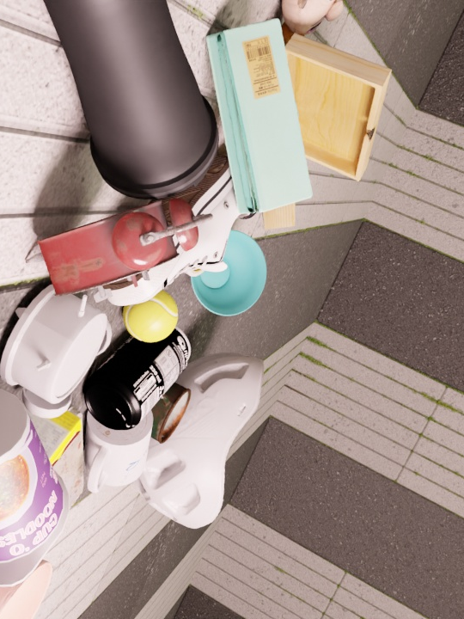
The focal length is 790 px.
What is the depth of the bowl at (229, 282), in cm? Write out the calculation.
Edge pixels: (259, 245), (204, 308)
Real span across the view ≈ 12.0 cm
Span in the image = √((259 − 204)² + (308 − 245)²) = 84 px
Distance from the camera = focal length × real span ÷ span in the image = 790 × 12.0 ÷ 84 = 112.9 cm
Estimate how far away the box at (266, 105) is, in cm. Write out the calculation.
Edge pixels: (241, 26), (276, 208)
Real span across the view ≈ 19.0 cm
Span in the image = √((276 − 241)² + (208 − 26)²) = 185 px
Distance from the camera = focal length × real span ÷ span in the image = 790 × 19.0 ÷ 185 = 81.1 cm
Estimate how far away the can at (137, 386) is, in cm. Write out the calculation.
Edge pixels: (179, 329), (96, 420)
Real span across the view ≈ 15.3 cm
Span in the image = √((179 − 96)² + (420 − 329)²) = 123 px
Distance from the camera = focal length × real span ÷ span in the image = 790 × 15.3 ÷ 123 = 98.3 cm
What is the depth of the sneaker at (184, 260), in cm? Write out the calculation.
Edge pixels: (97, 301), (231, 172)
Real span across the view ≈ 19.6 cm
Span in the image = √((231 − 97)² + (301 − 172)²) = 186 px
Distance from the camera = focal length × real span ÷ span in the image = 790 × 19.6 ÷ 186 = 83.2 cm
